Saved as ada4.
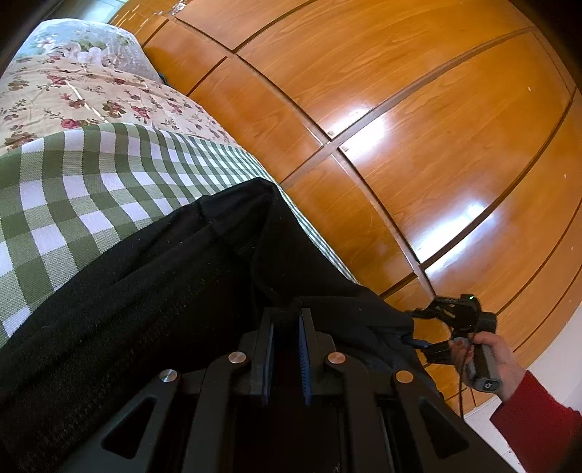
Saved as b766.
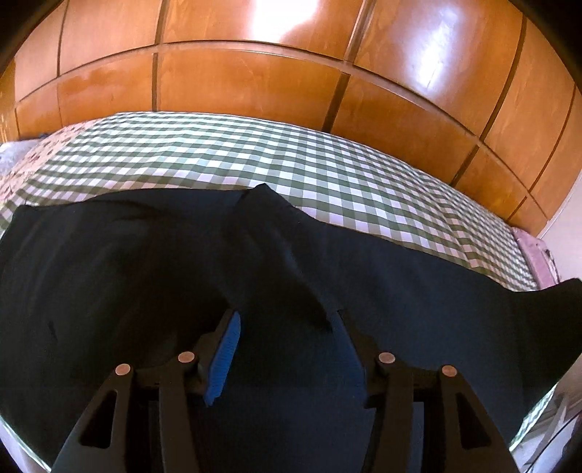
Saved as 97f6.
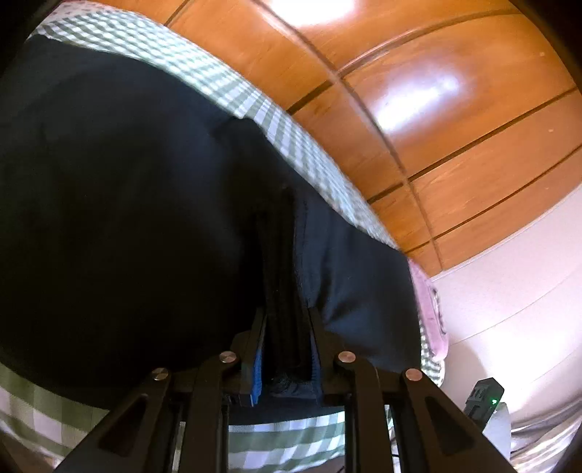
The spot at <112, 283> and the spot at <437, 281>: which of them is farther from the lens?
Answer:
spot at <437, 281>
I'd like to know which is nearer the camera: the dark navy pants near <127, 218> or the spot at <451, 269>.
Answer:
dark navy pants near <127, 218>
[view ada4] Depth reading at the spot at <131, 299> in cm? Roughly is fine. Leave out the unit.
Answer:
8
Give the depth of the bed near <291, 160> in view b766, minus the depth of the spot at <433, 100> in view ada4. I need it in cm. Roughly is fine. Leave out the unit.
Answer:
-9
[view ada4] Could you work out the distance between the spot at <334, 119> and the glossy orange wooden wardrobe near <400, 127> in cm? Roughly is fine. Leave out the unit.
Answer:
16
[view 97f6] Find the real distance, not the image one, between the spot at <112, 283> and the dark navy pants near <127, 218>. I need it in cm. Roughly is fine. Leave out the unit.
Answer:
3
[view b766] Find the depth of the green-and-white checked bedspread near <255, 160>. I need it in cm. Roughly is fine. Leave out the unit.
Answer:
27
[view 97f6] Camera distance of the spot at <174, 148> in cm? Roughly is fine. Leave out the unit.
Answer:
12
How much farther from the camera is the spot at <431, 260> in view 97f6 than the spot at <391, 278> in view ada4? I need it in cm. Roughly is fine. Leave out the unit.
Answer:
44
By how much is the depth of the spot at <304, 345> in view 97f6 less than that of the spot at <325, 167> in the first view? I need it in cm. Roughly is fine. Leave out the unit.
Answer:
39
